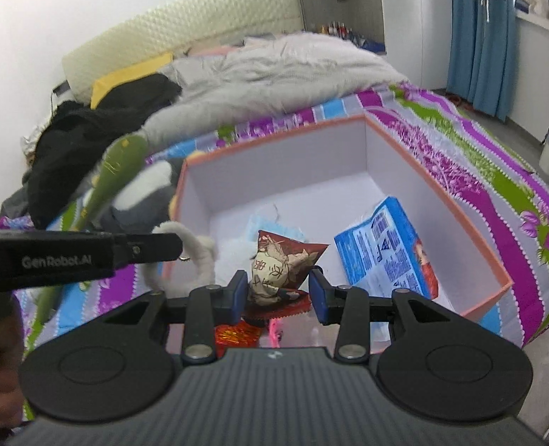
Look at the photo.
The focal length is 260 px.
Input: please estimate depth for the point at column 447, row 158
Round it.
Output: Close to 43 centimetres.
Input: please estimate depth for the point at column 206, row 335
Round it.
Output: Close to 7 centimetres.
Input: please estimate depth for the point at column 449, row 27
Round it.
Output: Close to 126 centimetres.
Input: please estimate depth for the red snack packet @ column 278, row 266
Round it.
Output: Close to 15 centimetres.
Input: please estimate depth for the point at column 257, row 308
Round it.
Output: Close to 15 centimetres.
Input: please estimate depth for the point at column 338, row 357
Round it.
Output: Close to 6 centimetres.
